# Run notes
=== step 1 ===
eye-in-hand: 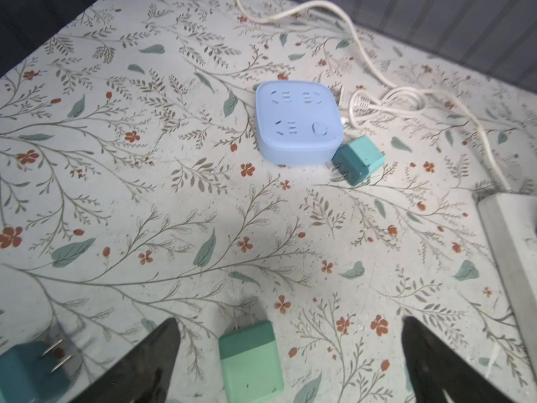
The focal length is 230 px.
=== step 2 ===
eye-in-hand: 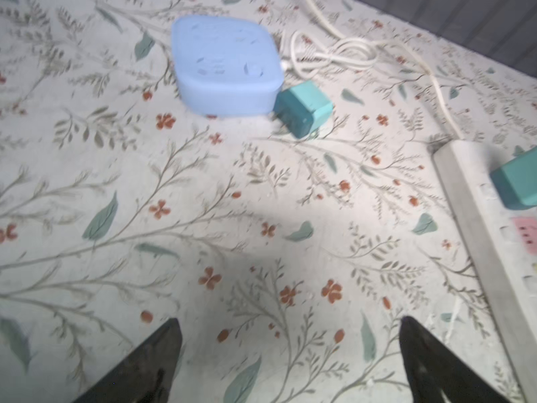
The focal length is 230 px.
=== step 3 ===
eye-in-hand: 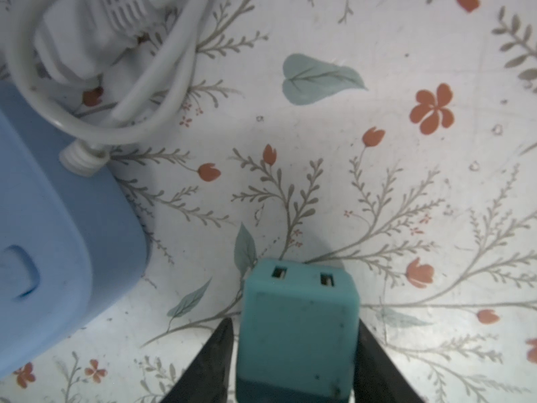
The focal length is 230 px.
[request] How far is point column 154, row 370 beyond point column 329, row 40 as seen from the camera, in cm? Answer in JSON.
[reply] {"value_cm": 3.4}
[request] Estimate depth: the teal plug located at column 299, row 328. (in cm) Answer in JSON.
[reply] {"value_cm": 7.2}
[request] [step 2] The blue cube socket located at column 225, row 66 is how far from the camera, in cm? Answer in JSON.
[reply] {"value_cm": 20.7}
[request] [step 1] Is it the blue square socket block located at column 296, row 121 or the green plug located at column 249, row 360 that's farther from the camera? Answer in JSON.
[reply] {"value": "blue square socket block"}
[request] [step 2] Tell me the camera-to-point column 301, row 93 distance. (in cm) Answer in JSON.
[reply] {"value_cm": 21.5}
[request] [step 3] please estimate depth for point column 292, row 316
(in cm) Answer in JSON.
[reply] {"value_cm": 7.2}
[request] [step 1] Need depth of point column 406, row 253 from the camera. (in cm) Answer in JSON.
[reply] {"value_cm": 23.1}
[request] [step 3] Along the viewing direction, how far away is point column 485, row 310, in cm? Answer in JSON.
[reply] {"value_cm": 8.3}
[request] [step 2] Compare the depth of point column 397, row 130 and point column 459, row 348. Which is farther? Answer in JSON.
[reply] {"value": "point column 397, row 130"}
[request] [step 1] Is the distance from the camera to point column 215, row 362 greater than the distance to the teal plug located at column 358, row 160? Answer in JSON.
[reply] {"value": false}
